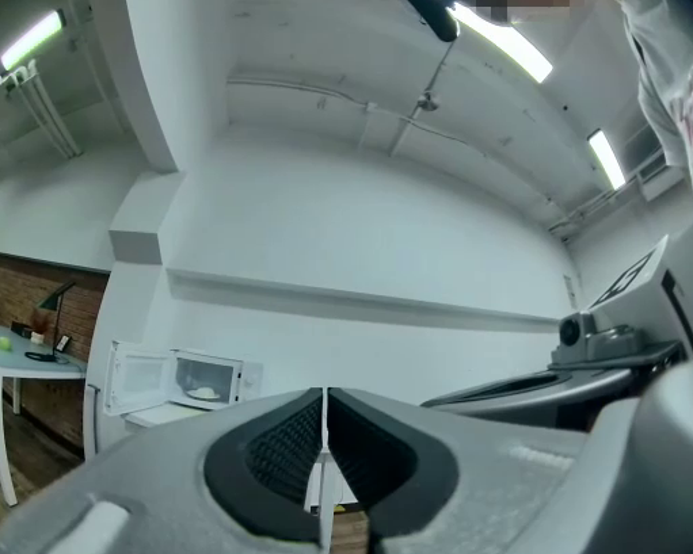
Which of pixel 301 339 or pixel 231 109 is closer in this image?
pixel 301 339

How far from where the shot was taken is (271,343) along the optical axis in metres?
1.19

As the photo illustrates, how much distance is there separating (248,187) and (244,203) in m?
0.17

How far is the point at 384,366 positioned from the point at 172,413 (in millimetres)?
1235

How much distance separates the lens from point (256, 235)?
49.93 inches

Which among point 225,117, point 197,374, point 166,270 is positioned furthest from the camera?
point 225,117

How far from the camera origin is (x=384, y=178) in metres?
1.87

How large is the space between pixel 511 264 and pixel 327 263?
2.11 m

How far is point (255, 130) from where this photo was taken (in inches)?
66.57

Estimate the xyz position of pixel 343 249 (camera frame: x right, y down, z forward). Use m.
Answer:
(-0.018, -0.189, 1.406)

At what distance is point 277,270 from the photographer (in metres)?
1.21

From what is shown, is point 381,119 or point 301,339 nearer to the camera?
point 301,339

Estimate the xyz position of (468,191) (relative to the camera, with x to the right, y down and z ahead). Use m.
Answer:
(1.520, -1.070, 2.279)

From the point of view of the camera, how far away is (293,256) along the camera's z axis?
50.34 inches

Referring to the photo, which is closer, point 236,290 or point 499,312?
point 236,290

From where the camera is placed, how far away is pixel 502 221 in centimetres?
228.8

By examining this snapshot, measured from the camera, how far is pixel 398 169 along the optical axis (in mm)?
1988

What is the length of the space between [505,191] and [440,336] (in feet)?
7.85

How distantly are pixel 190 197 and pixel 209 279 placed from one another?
0.64 m

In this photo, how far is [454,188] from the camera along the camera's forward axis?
7.185 feet

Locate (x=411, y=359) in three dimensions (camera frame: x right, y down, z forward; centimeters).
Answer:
(48.4, 60.2, 140.3)

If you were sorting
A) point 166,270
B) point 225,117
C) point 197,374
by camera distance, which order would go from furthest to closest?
point 225,117 > point 166,270 > point 197,374

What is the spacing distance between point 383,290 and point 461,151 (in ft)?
6.40
